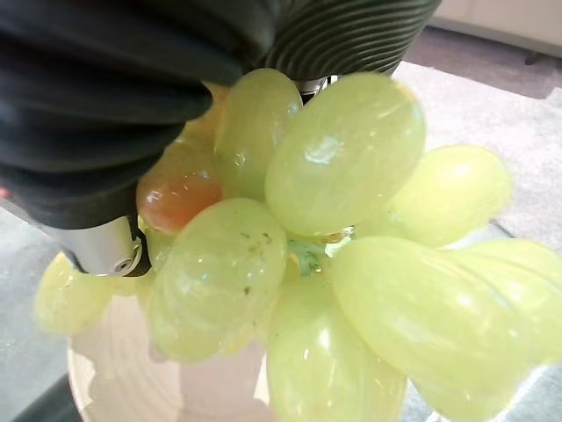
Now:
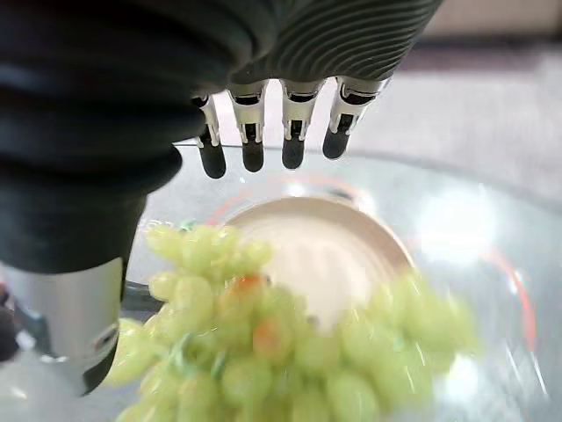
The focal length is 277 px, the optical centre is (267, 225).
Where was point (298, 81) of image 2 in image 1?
on the gripper
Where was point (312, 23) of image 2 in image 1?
on the gripper
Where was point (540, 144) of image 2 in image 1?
[529, 172]
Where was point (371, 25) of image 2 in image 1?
on the gripper
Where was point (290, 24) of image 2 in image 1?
on the gripper
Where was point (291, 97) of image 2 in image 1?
on the gripper
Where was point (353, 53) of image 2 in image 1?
on the gripper
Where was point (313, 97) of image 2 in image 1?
on the gripper
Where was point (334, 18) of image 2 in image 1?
on the gripper
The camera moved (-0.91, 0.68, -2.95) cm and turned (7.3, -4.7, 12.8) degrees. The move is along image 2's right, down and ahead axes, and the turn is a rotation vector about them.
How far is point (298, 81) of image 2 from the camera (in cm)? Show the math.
Match in image 1: it moves with the camera, so can't triangulate
Depth ≈ 8.8 cm
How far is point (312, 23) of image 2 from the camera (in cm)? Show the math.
Match in image 1: it moves with the camera, so can't triangulate
Depth ≈ 6.3 cm
